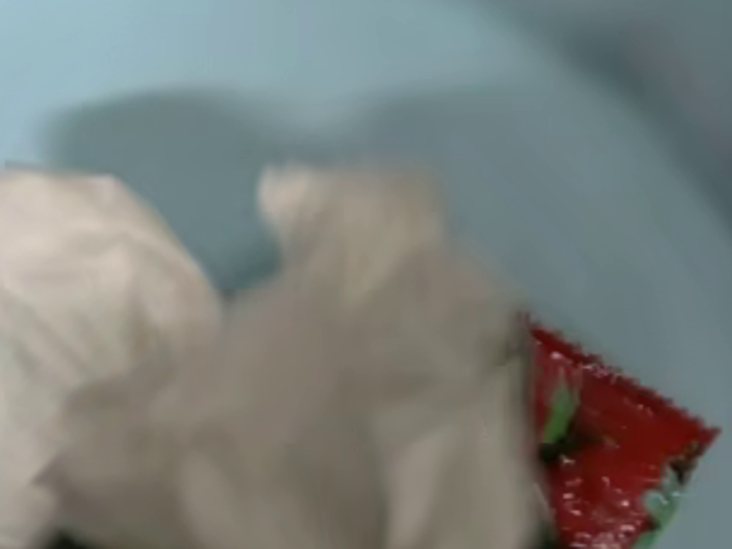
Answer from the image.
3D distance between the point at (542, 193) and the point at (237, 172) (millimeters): 38
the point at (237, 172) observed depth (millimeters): 96
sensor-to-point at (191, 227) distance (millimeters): 96
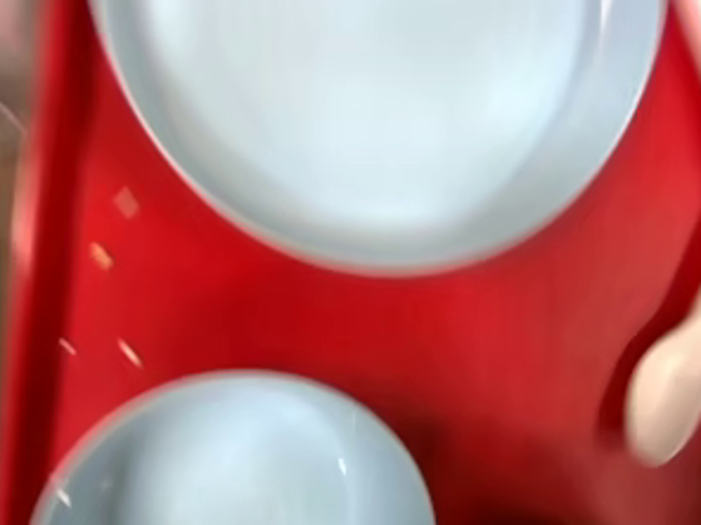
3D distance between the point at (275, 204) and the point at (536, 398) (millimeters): 123
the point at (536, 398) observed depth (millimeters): 289
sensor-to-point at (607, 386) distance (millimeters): 296
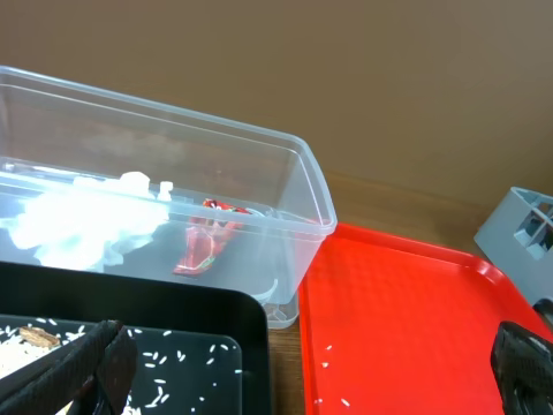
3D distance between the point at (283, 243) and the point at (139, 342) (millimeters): 125
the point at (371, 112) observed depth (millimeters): 601
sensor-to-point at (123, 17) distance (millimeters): 504
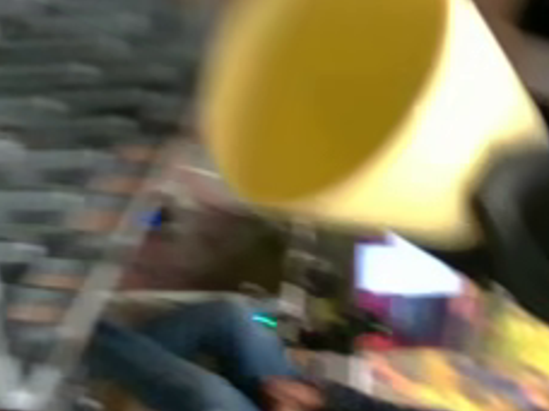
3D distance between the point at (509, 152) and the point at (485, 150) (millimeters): 11
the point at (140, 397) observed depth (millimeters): 1632
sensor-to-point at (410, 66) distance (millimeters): 220
